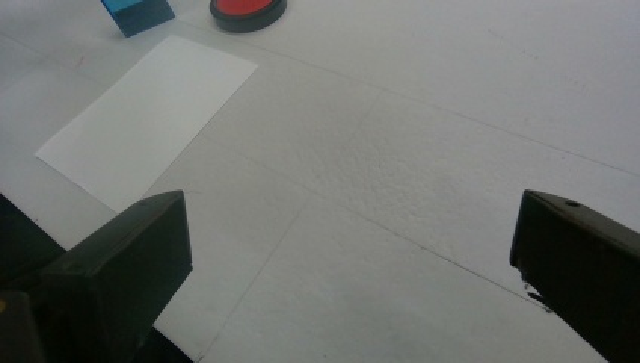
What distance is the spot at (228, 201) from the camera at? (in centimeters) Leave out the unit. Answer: 20.3
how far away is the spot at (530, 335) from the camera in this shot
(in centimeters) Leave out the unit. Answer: 14.7
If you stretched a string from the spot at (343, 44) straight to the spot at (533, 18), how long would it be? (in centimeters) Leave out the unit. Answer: 14.4
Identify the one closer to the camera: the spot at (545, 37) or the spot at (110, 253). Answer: spot at (110, 253)
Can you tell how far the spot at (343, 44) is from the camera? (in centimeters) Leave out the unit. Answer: 25.9
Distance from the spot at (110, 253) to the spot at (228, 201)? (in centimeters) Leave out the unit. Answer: 14.3
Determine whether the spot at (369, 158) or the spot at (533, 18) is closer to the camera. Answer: spot at (369, 158)
